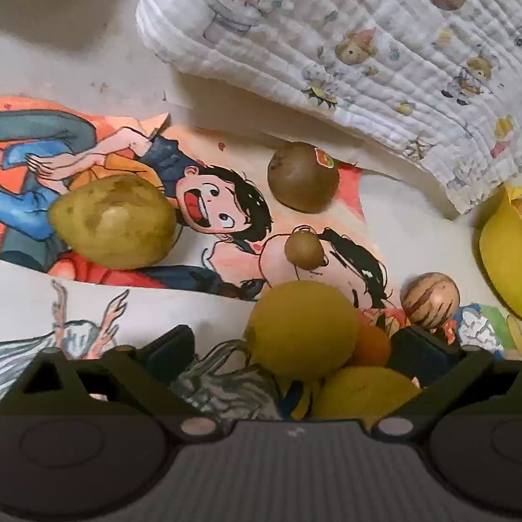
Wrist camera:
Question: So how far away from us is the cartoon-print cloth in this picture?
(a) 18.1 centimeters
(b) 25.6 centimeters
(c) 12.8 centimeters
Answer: (c) 12.8 centimeters

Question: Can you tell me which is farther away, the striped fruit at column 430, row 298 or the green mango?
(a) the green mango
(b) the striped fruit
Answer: (b) the striped fruit

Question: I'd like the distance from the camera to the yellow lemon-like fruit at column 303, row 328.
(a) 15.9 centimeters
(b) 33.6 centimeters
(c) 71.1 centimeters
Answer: (a) 15.9 centimeters

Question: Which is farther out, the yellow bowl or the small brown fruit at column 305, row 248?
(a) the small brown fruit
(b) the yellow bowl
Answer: (b) the yellow bowl

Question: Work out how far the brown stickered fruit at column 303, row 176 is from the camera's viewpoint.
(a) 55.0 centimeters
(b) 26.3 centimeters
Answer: (b) 26.3 centimeters

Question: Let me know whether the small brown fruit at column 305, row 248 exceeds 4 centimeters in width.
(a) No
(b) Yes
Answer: (a) No

